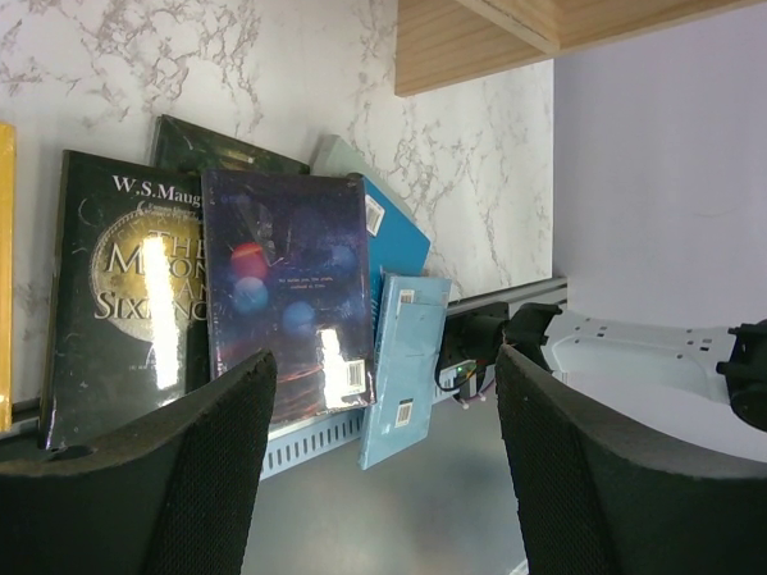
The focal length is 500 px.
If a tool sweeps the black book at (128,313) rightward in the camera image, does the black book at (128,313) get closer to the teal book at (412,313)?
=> yes
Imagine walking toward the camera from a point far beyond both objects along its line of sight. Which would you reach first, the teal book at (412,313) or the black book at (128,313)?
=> the teal book
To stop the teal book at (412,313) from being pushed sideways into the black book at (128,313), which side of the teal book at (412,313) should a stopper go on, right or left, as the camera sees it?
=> left
